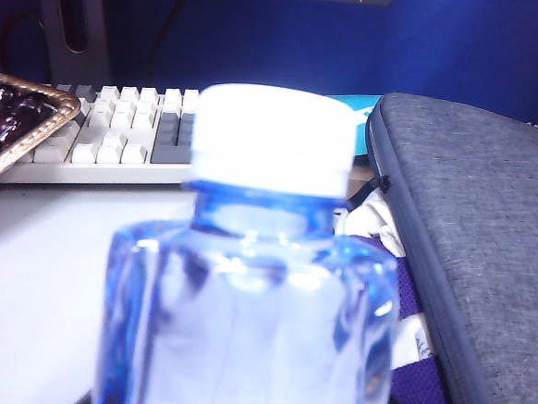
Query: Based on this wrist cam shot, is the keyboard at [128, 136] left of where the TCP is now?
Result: yes
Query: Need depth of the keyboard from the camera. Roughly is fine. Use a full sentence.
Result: The keyboard sits 40 cm from the camera.
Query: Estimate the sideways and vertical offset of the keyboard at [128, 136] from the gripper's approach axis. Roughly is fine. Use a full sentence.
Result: Move 14 cm to the left and 9 cm down.
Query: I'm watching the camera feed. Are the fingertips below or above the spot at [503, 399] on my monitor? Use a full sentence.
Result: The fingertips appear above the spot at [503, 399] in the picture.
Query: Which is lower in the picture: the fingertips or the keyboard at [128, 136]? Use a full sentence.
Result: The fingertips are lower in the picture.
